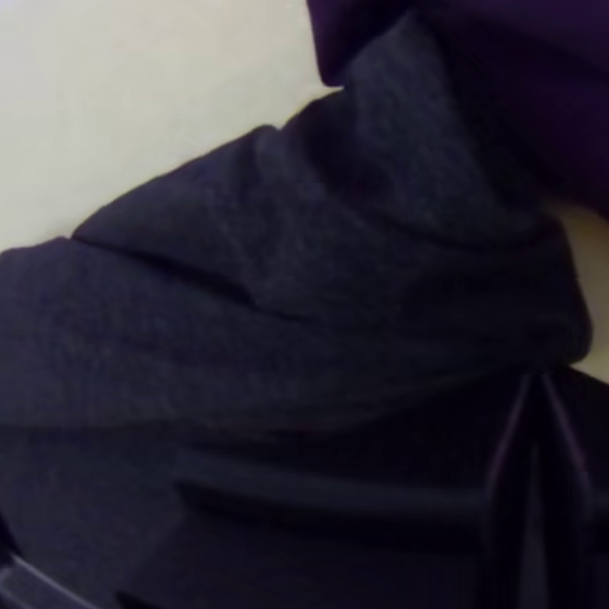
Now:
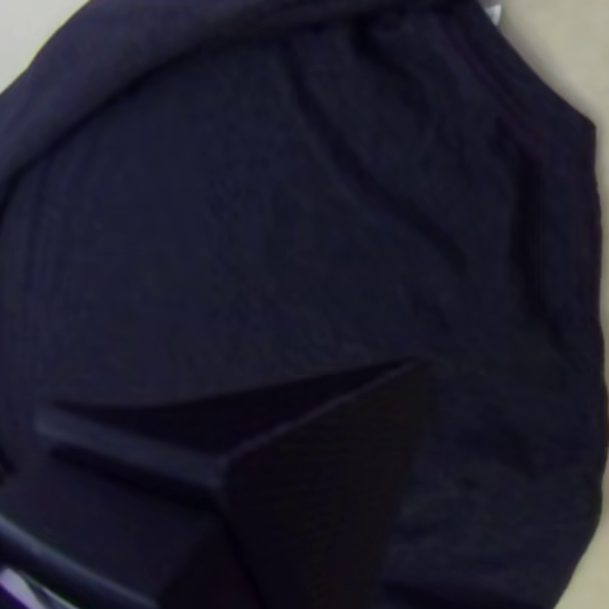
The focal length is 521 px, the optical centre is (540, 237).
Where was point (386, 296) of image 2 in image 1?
out of view
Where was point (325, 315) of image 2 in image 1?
out of view
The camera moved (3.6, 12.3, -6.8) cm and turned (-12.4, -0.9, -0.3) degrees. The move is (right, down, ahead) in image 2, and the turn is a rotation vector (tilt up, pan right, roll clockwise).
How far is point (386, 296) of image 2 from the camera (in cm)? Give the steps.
In image 1: out of view, so can't triangulate
Depth ≈ 21.7 cm
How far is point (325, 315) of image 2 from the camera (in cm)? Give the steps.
In image 1: out of view, so can't triangulate
Depth ≈ 22.0 cm
